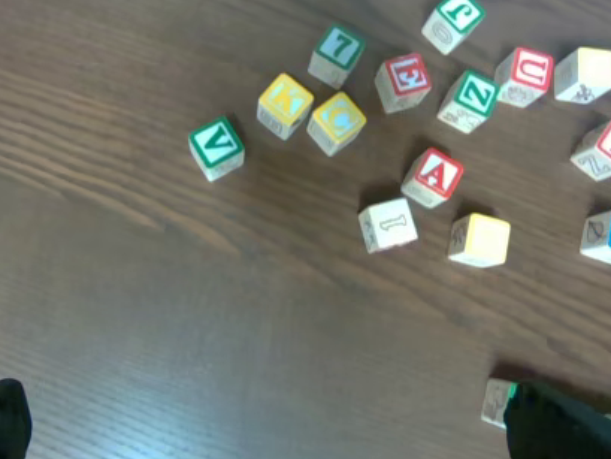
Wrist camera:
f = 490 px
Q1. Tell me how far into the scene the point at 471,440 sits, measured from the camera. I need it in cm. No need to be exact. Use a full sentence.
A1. Measured from the camera, the point at 471,440 is 36 cm away.

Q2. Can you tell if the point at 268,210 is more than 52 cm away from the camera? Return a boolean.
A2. False

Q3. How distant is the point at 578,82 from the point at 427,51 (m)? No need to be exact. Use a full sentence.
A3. Measured in 3D, the distance from the point at 427,51 to the point at 578,82 is 0.12 m.

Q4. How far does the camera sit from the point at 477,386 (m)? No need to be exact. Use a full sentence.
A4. The point at 477,386 appears at a camera distance of 0.36 m.

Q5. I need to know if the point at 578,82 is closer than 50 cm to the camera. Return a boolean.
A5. True

